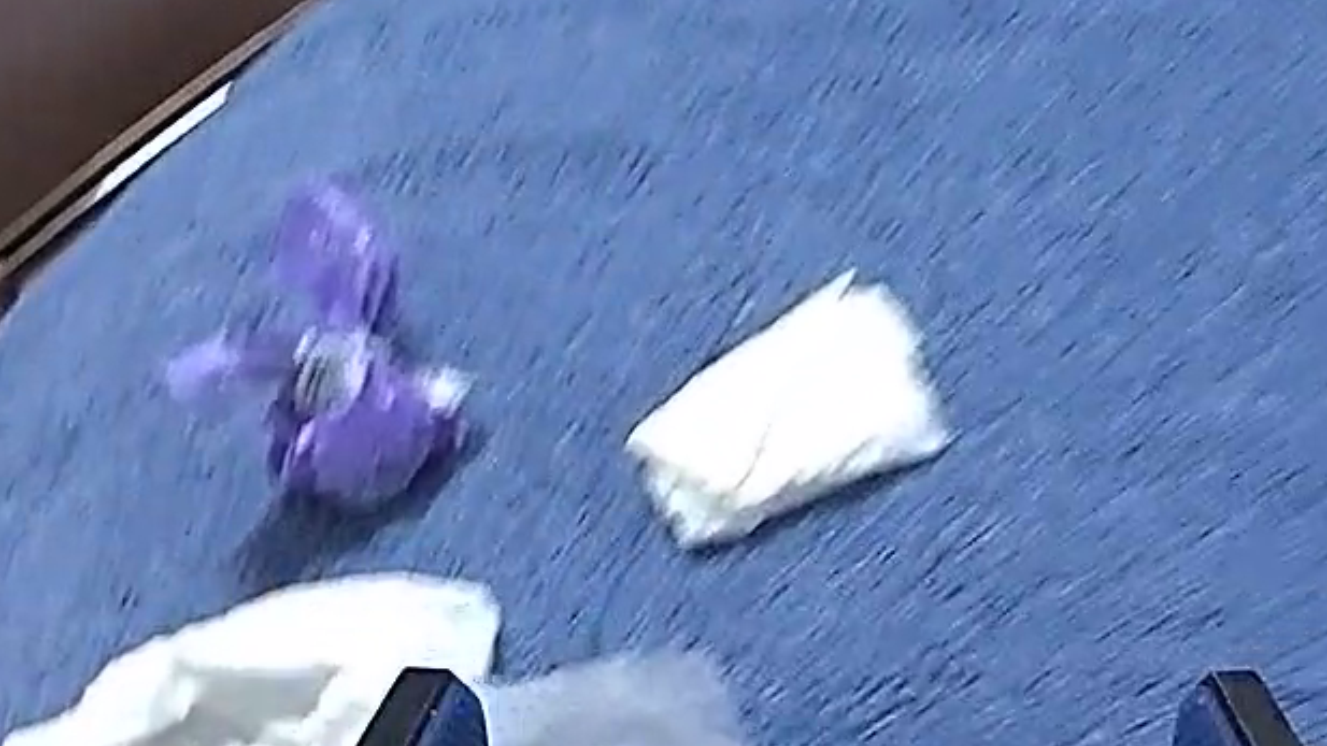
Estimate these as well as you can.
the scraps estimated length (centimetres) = 7.1
